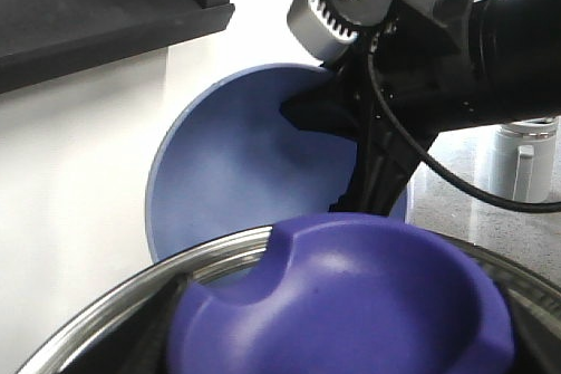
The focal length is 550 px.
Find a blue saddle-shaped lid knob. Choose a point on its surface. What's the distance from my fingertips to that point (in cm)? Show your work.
Where the fingertips would meet: at (334, 315), depth ≈ 11.6 cm
Blue saddle-shaped lid knob: at (364, 337), depth ≈ 9.7 cm
Forward = object depth - fingertip depth = 9.7 - 11.6 = -1.9 cm
Right of the fingertips ≈ 0.5 cm
Down from the fingertips ≈ -0.2 cm
Distance = √(forward² + right² + down²) = √((-1.9)² + 0.5² + (-0.2)²) = 2.0 cm
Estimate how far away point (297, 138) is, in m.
0.34
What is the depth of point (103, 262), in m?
0.48
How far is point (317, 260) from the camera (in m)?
0.10
